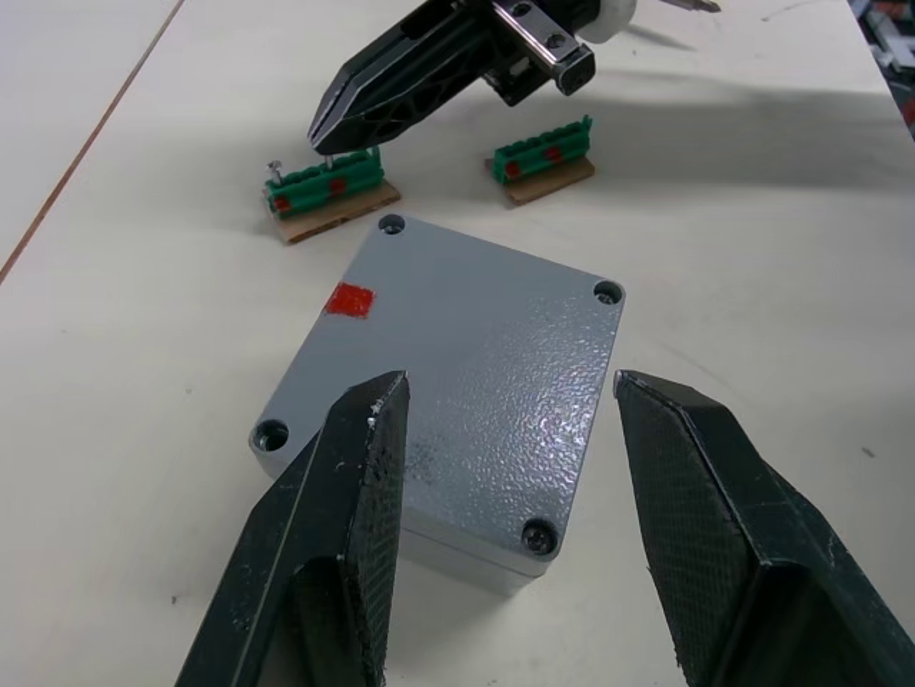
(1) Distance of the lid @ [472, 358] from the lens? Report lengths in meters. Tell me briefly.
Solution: In this image, the depth of the lid @ [472, 358] is roughly 0.136 meters.
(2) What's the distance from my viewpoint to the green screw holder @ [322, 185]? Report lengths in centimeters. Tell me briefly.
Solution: From the lens, the green screw holder @ [322, 185] is about 22.2 centimeters away.
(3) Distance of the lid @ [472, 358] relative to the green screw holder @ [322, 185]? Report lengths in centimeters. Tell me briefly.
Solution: The distance separating the green screw holder @ [322, 185] and the lid @ [472, 358] is roughly 12.2 centimeters.
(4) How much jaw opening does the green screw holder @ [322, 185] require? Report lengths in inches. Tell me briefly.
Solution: Edge to edge, the green screw holder @ [322, 185] spans 0.6 inches.
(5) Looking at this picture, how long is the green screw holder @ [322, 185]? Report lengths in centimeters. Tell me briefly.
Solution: The maximum extent of the green screw holder @ [322, 185] is roughly 4.8 centimeters.
